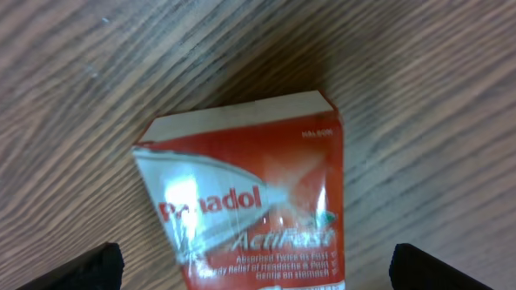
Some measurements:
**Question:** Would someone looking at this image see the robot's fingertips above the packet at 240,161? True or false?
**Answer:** False.

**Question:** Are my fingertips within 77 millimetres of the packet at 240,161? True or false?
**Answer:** True.

